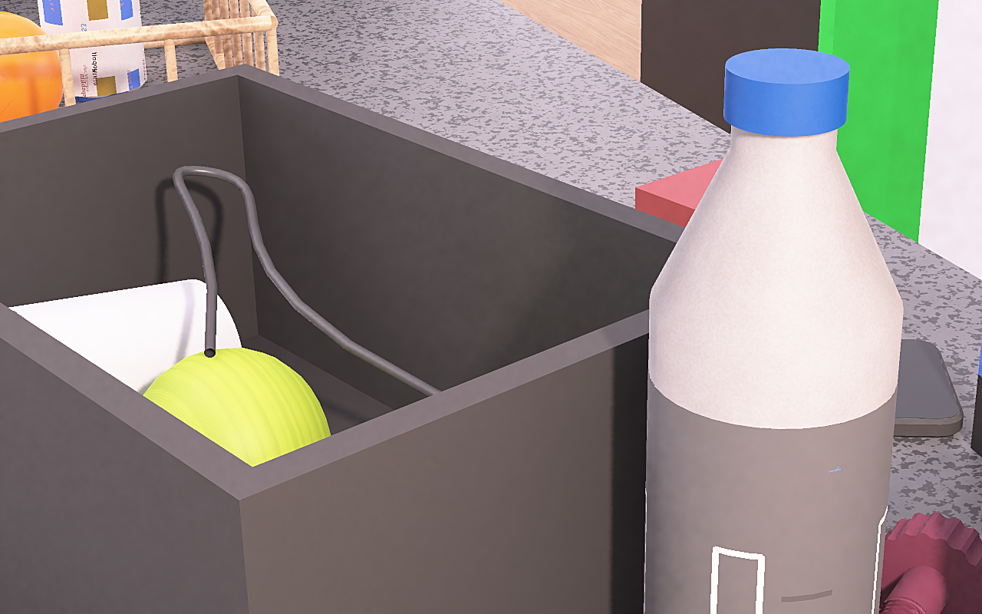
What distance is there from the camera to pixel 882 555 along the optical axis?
0.482 metres

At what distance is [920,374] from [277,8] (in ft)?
2.303

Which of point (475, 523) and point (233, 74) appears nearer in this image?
point (475, 523)

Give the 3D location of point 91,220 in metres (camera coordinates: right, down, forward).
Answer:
(-0.158, -0.034, 0.708)

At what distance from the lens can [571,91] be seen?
109.9 cm

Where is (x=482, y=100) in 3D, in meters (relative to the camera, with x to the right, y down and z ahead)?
(-0.005, -0.125, 1.087)

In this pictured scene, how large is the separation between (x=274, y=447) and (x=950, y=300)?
1.180 feet

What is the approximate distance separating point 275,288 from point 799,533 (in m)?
0.354

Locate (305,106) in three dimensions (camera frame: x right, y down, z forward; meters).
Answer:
(-0.072, -0.078, 0.700)

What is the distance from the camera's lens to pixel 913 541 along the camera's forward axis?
1.832 feet

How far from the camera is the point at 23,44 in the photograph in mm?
866

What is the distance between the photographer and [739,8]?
3390 mm

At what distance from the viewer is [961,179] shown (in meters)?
2.229

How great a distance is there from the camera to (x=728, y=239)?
17.29 inches

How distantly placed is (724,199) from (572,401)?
0.255 feet

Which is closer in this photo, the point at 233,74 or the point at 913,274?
the point at 233,74

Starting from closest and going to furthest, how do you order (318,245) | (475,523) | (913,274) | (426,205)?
1. (475,523)
2. (426,205)
3. (318,245)
4. (913,274)

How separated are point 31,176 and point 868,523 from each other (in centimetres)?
36.7

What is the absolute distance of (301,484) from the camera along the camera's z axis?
432 millimetres

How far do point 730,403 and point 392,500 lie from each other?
88 millimetres

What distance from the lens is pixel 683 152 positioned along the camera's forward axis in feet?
3.262

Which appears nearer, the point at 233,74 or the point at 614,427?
the point at 614,427

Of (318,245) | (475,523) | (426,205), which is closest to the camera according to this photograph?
(475,523)
